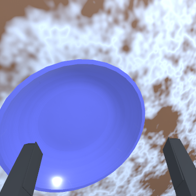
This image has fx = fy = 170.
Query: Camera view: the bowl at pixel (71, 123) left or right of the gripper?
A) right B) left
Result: B
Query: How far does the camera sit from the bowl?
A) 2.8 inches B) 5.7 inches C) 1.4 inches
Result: B
